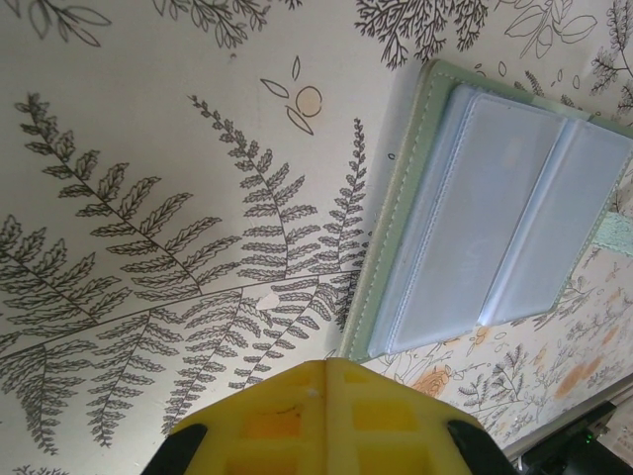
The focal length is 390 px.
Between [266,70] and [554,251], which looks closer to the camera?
[266,70]

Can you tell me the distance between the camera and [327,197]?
0.110 metres

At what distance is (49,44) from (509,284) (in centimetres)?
18.0

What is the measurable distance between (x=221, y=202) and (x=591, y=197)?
177mm

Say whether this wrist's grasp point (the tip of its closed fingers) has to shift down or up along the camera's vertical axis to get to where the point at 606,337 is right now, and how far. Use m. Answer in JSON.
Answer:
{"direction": "down", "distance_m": 0.054}

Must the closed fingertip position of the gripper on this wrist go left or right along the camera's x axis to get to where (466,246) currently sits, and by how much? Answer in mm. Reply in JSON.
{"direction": "right", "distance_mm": 52}

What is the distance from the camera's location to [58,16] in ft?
0.211

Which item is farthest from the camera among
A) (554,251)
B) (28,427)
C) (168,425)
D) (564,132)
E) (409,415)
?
(554,251)

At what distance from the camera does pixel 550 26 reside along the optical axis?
0.419 ft

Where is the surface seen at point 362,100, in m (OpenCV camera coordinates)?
(0.011, -0.037, 0.102)

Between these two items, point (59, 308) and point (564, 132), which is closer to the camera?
point (59, 308)

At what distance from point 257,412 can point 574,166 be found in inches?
6.30

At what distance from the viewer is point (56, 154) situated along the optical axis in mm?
72

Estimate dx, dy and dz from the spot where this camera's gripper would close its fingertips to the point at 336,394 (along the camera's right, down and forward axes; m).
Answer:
(0.001, -0.005, -0.021)

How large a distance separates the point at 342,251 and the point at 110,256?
6.5 centimetres

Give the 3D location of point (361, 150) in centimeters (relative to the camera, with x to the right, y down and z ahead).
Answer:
(1.2, -2.5, 10.9)

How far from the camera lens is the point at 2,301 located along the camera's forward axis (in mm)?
78

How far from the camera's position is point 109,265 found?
87 millimetres

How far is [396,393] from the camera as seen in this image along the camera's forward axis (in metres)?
0.073

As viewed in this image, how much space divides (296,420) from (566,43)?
5.99 inches

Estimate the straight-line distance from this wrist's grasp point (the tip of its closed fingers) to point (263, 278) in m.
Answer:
0.034

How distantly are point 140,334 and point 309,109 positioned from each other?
0.071 meters

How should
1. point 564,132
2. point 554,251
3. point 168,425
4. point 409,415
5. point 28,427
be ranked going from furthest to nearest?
point 554,251 > point 564,132 > point 168,425 > point 28,427 > point 409,415

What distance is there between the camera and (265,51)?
0.084 meters

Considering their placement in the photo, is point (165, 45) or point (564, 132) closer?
point (165, 45)

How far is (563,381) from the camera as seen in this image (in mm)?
327

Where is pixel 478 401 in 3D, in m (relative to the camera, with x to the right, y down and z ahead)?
(0.100, 0.103, 0.242)
